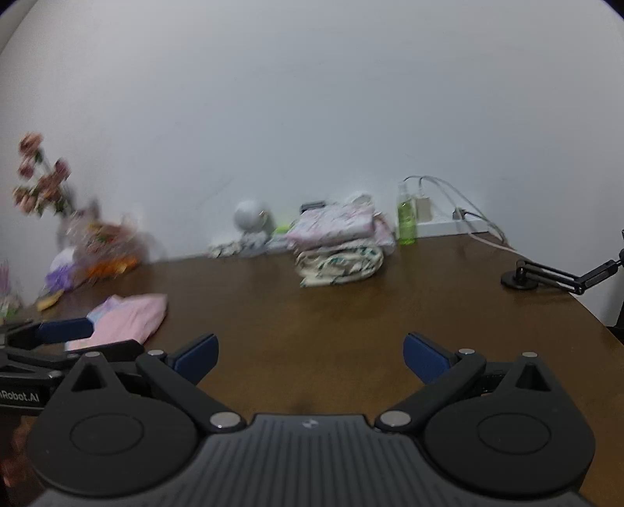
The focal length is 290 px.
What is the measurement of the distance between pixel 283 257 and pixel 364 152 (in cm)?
30.2

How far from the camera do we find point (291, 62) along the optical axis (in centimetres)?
57.3

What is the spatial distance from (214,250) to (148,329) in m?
0.40

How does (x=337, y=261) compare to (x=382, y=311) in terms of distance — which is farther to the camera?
(x=337, y=261)

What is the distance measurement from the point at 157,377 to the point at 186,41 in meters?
0.90

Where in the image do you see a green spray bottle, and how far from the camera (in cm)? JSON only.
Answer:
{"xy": [405, 214], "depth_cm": 57.4}

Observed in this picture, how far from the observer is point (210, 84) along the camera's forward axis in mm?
623

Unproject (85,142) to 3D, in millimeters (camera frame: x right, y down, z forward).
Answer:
(-844, -454, 751)

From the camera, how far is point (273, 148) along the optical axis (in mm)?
660

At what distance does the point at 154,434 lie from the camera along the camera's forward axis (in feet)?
0.15

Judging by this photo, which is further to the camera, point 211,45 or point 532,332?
point 211,45

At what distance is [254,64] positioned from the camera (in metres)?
0.59

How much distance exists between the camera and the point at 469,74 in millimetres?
497

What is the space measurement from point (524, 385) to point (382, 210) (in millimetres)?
618

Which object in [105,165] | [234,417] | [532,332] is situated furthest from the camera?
[105,165]

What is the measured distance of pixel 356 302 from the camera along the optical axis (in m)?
0.39

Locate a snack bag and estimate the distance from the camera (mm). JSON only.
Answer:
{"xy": [89, 241], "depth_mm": 689}

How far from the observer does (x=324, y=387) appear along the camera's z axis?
0.806 feet

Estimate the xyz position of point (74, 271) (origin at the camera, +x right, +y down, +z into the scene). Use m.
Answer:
(-0.785, 0.021, 0.713)
